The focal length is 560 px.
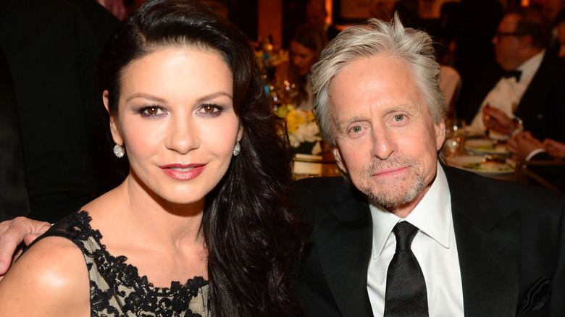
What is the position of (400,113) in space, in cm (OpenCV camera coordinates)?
(42, -16, 199)

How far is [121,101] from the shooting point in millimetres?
1685

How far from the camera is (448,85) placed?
5797 millimetres

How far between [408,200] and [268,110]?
59 centimetres

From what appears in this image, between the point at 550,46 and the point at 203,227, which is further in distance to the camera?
the point at 550,46

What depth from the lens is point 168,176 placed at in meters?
1.67

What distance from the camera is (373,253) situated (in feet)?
6.92

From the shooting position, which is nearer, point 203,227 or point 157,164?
point 157,164

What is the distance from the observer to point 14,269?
1552 mm

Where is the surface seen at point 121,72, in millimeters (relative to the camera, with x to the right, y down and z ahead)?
(-482, -259, 1684)

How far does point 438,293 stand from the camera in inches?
77.9

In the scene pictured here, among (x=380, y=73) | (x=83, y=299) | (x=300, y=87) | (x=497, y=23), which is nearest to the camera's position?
(x=83, y=299)

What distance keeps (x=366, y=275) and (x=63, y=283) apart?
1.02m

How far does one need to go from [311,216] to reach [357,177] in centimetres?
32

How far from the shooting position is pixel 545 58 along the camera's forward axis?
5.00 m

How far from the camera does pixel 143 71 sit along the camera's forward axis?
5.37 feet

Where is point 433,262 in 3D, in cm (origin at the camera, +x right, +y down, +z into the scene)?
(54, 37, 202)

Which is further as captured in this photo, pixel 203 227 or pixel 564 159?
pixel 564 159

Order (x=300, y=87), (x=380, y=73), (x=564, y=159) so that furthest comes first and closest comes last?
(x=300, y=87), (x=564, y=159), (x=380, y=73)

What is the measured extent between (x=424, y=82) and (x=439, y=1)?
850 cm

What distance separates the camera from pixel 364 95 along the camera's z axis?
77.2 inches

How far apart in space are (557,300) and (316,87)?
113 cm

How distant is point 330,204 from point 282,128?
1.19ft
